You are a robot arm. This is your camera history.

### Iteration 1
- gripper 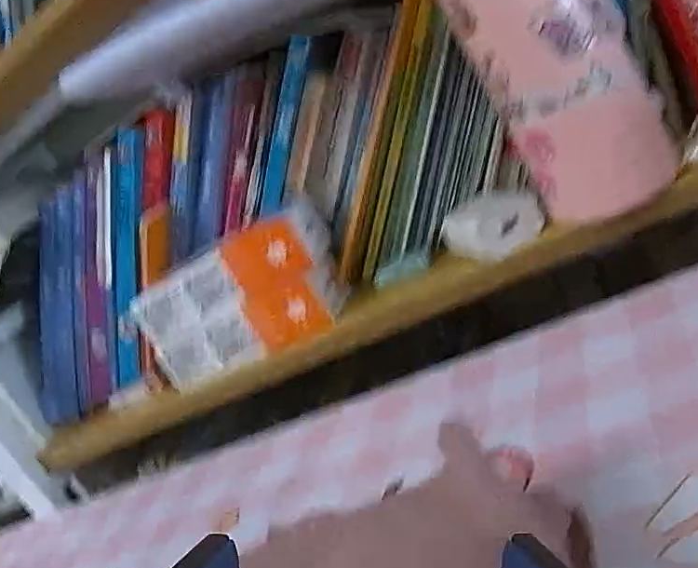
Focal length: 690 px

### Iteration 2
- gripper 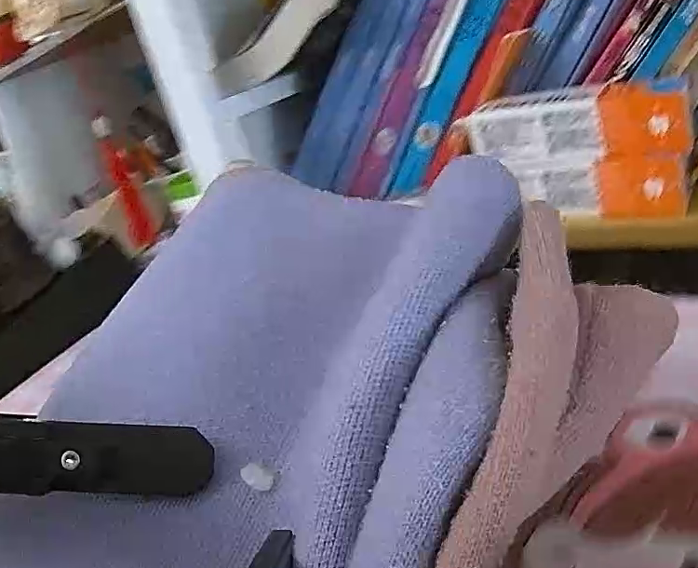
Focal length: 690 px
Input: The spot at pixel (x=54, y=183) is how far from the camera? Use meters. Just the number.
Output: 0.898
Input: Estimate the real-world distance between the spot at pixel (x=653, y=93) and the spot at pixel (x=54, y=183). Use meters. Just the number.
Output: 0.777
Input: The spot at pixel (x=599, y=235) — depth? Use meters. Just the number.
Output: 0.441
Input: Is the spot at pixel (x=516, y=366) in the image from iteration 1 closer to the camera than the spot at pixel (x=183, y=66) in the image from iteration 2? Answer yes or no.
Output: Yes.
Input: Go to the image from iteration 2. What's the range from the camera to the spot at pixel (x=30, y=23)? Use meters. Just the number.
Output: 0.614
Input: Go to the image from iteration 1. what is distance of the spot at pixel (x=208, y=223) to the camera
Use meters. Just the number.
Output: 0.534
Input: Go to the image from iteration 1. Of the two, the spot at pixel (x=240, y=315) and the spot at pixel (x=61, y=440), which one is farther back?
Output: spot at pixel (x=61, y=440)
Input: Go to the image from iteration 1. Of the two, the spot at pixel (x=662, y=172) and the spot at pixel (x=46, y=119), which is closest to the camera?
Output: spot at pixel (x=662, y=172)
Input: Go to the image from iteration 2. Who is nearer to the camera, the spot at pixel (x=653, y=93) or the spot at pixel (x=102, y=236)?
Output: spot at pixel (x=653, y=93)
